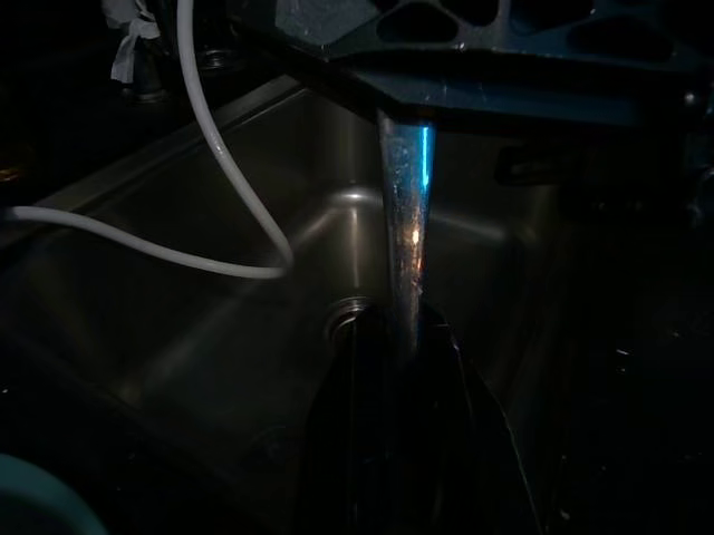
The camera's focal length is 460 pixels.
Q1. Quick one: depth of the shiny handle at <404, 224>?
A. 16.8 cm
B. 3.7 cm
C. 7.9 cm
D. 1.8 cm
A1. C.

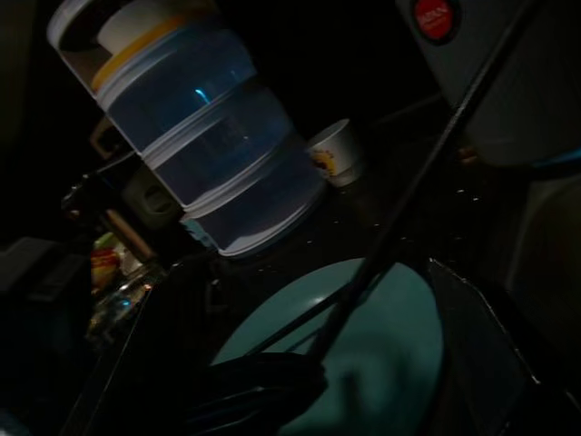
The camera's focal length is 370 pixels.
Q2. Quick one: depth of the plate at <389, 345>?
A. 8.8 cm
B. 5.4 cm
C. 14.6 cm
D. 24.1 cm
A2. D.

